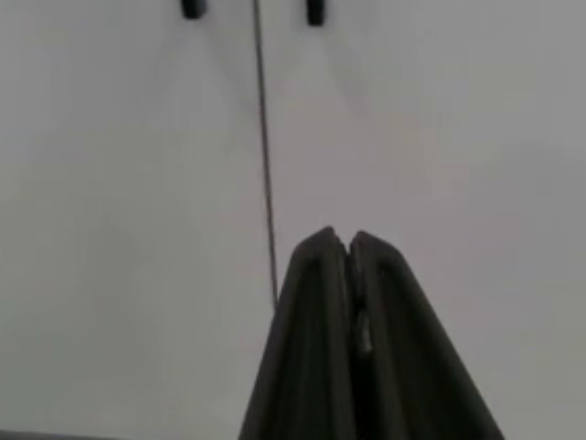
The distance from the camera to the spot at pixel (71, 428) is 73 cm.
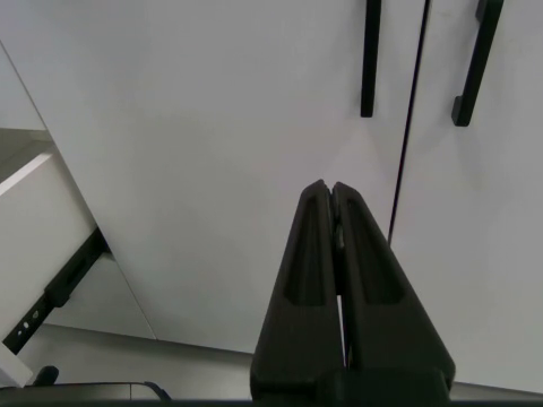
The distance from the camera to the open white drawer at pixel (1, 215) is 41 cm.
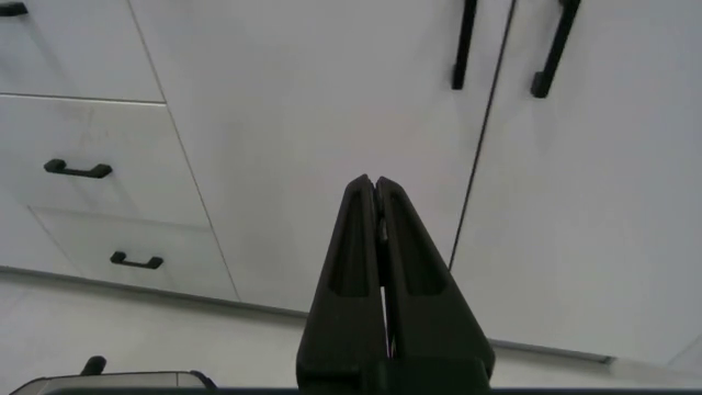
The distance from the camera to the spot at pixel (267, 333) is 76 cm.
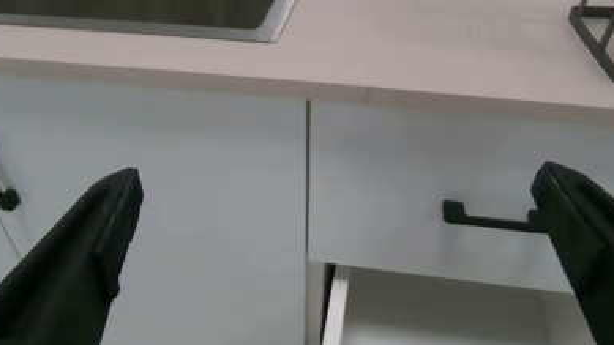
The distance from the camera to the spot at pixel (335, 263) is 61 cm.
